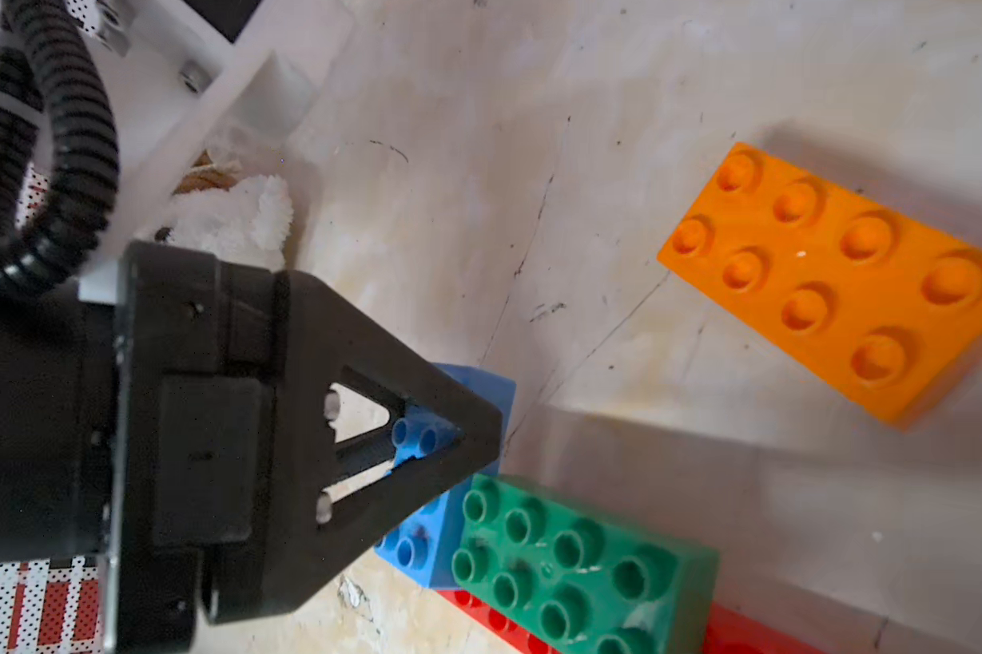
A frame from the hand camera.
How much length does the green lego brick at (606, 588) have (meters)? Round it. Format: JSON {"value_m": 0.06}
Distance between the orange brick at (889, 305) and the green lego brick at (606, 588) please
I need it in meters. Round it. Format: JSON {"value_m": 0.08}
